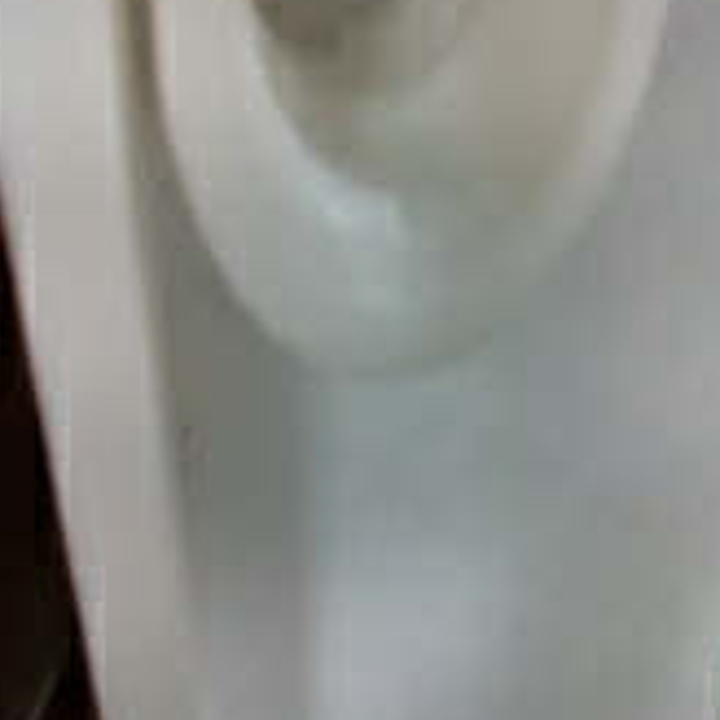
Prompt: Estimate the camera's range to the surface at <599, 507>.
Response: 114 mm

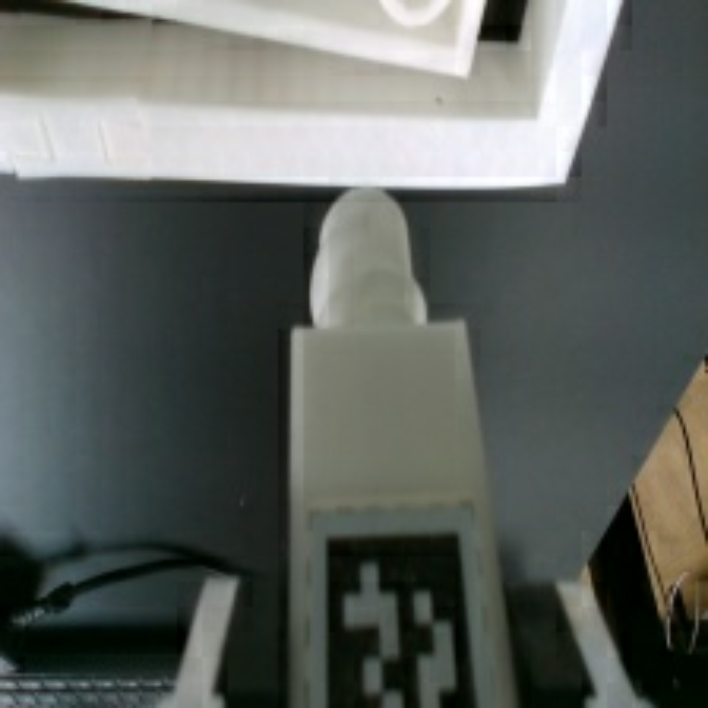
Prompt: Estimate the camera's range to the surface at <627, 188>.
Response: 259 mm

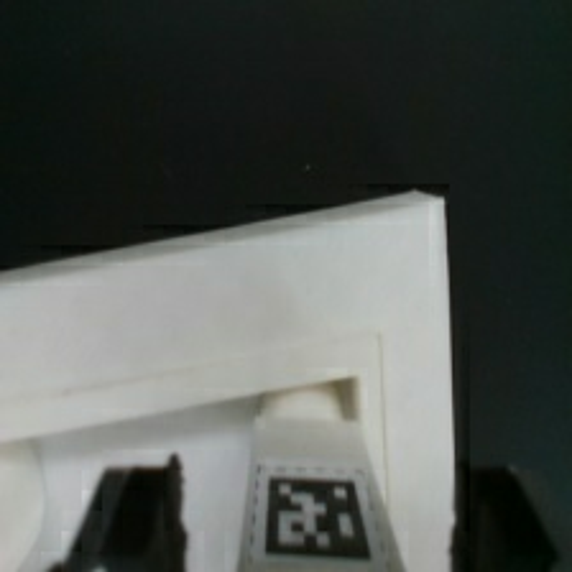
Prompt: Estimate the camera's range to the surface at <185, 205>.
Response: 146 mm

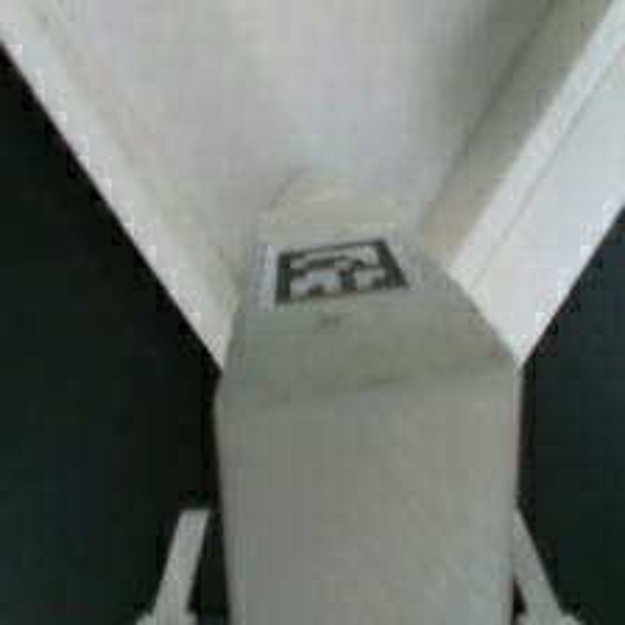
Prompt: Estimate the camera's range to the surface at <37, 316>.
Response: 129 mm

